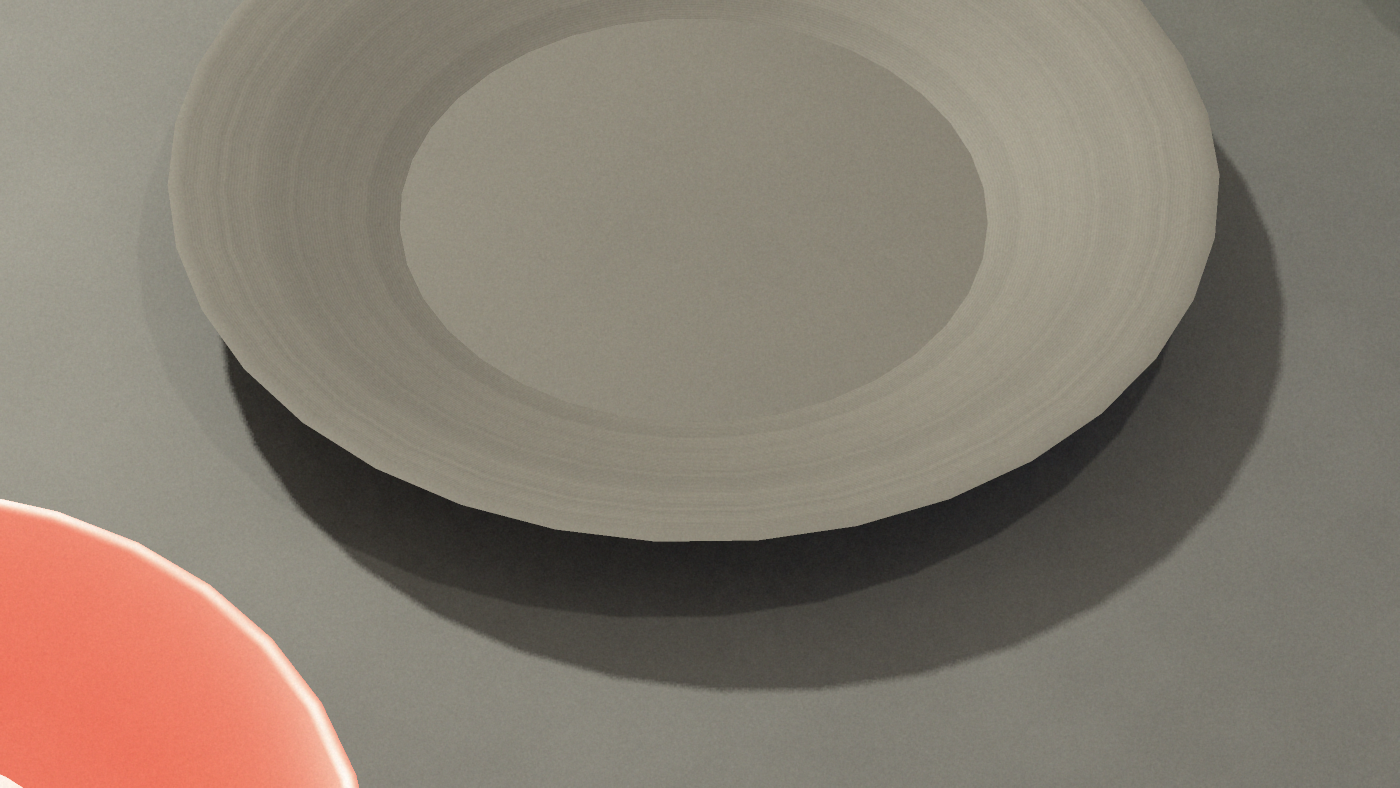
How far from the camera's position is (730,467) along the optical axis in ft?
2.08

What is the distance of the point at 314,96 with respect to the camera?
2.297 feet

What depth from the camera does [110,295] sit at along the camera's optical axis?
67.8 centimetres

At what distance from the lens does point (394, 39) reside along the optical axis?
0.71 m

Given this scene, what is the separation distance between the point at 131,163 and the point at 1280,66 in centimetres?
24.0

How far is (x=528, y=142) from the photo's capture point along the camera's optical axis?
2.309 feet

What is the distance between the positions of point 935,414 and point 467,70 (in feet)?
0.45

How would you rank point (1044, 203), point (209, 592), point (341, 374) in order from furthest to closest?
1. point (1044, 203)
2. point (341, 374)
3. point (209, 592)

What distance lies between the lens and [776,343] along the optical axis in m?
0.67

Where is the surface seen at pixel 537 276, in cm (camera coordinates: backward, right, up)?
(-67.7, -3.2, 2.3)

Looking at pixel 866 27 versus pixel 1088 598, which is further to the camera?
pixel 866 27

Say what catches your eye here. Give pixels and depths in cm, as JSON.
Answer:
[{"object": "plate", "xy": [694, 243], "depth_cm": 68.4}]

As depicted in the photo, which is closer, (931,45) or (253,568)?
(253,568)

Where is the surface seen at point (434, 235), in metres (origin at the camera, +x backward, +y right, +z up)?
(-0.685, -0.053, 0.031)

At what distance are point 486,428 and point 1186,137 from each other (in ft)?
0.51

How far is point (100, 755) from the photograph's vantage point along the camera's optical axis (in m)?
0.59

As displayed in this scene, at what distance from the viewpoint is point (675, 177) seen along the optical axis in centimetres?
69.7

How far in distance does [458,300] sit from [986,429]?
109 mm
